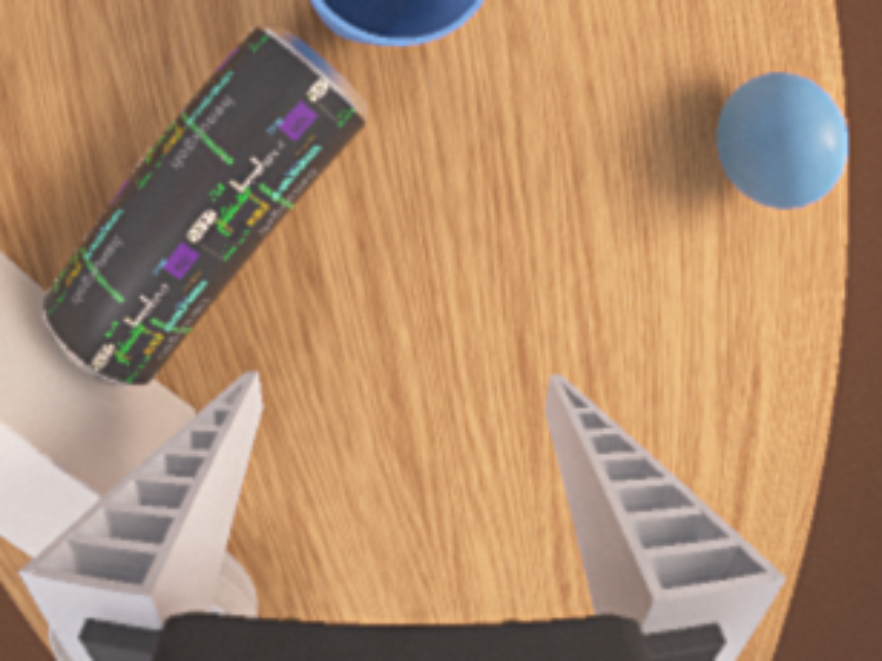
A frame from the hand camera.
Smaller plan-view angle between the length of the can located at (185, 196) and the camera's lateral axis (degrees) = 46
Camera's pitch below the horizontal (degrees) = 65
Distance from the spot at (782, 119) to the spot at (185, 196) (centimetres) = 23
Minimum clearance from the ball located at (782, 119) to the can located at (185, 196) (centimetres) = 16
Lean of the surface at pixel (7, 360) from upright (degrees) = 0
